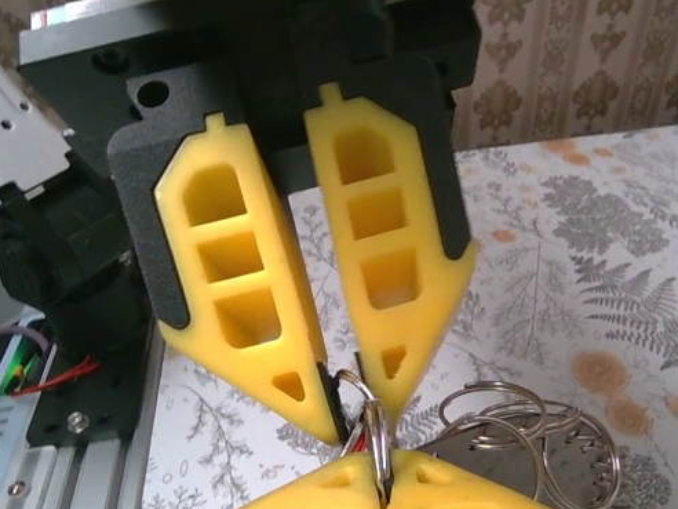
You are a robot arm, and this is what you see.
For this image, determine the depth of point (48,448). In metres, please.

approximately 0.372 metres

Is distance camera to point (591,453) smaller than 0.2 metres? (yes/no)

no

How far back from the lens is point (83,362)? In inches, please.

approximately 16.3 inches

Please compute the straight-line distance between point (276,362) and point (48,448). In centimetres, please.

approximately 34.6 centimetres

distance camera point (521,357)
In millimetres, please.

approximately 394 millimetres

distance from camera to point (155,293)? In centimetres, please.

approximately 10.3 centimetres

